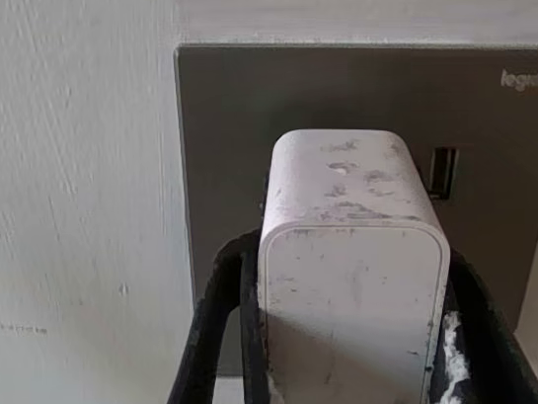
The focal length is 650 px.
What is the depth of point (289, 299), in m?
0.096
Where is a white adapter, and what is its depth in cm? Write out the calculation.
Pixel: (353, 317)
Edges: (262, 310), (440, 310)
Size in pixels = 440 - 262 = 178 px
Actual size ≈ 2.7 cm
Depth = focal length · actual size / size in pixels = 650 · 2.7 / 178 = 9.9 cm
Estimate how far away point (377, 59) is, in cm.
13.4
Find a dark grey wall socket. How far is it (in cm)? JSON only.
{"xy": [378, 100], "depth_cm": 13.8}
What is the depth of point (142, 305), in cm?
17.3
